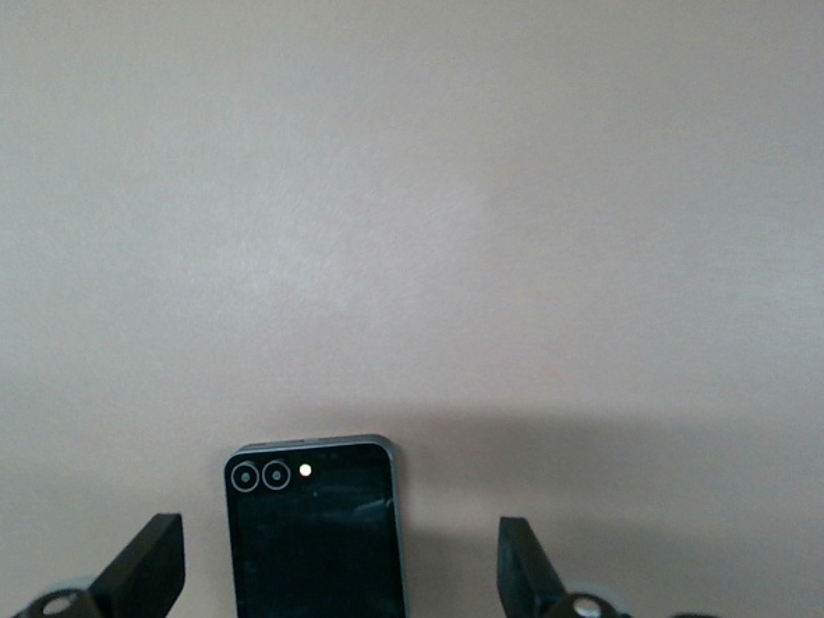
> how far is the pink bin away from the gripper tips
not visible
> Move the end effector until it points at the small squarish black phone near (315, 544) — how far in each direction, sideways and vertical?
1.6 cm to the left and 3.5 cm down
